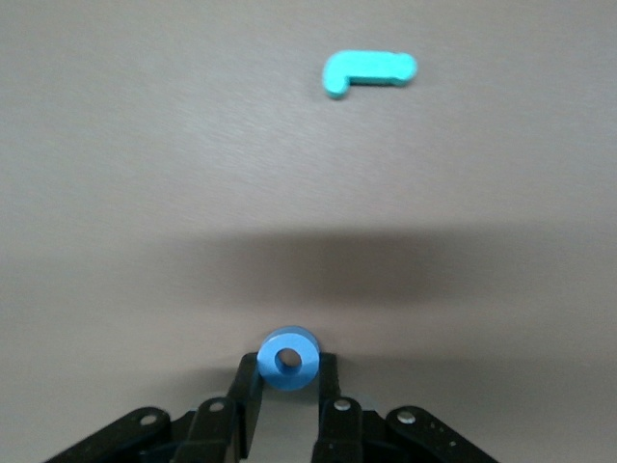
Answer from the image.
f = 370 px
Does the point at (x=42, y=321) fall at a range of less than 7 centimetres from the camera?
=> No.
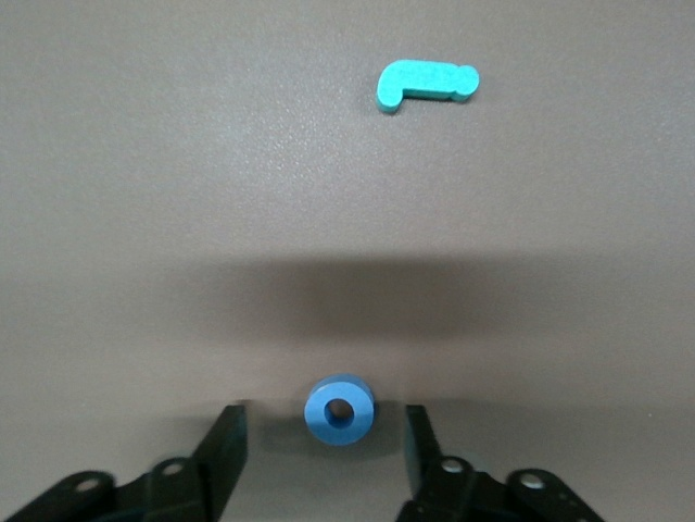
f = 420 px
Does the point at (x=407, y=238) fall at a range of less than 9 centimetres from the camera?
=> No.
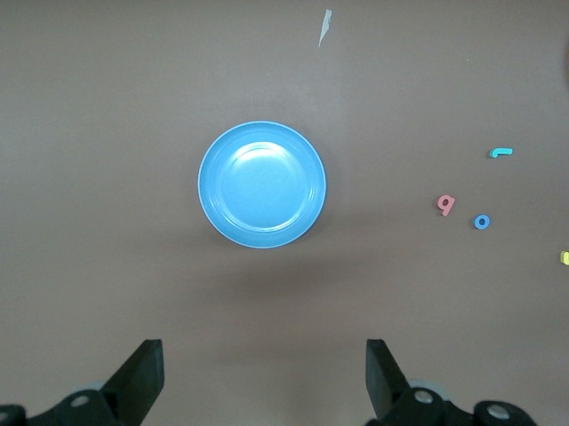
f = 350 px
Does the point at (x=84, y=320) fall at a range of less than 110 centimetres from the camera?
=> Yes.
